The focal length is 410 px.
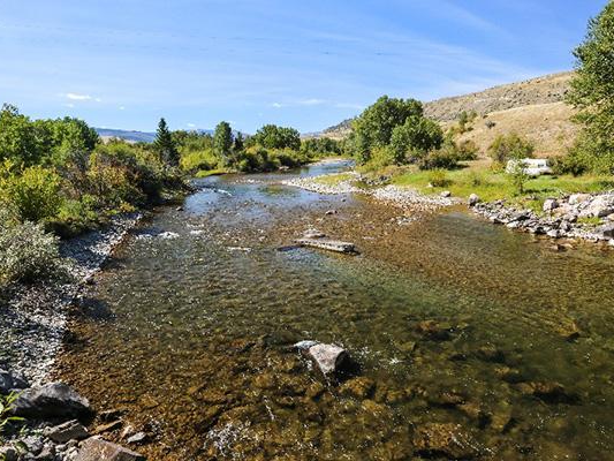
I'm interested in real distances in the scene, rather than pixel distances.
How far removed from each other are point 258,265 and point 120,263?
7.79 meters

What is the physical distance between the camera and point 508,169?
144ft

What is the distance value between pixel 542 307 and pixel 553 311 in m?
0.52

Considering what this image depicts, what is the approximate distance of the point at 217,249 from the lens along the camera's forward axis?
1030 inches

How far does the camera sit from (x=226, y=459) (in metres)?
9.01

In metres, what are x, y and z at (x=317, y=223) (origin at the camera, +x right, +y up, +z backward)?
(0.87, 0.64, -35.26)

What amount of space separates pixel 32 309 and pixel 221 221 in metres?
21.3

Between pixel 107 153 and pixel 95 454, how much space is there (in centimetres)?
4419

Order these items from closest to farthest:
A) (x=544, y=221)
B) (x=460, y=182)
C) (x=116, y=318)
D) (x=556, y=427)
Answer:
(x=556, y=427) < (x=116, y=318) < (x=544, y=221) < (x=460, y=182)

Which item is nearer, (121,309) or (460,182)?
(121,309)

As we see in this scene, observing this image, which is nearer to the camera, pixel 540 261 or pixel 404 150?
pixel 540 261

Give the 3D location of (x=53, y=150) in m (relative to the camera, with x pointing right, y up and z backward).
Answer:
(-36.94, 11.67, -58.96)

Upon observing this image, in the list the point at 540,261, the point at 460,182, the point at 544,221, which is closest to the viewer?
the point at 540,261

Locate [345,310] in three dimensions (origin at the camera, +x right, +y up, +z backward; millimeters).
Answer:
(1548, -3275, -16876)

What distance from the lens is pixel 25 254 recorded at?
54.7ft

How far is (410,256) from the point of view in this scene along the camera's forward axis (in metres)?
25.0

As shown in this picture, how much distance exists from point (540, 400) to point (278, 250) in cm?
1721

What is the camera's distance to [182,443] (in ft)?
31.0

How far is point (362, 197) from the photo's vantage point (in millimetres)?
51423

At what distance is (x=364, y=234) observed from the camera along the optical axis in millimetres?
30940

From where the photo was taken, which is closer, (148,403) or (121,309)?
(148,403)

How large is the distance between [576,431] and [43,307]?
17733 millimetres

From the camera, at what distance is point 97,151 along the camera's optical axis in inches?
1833
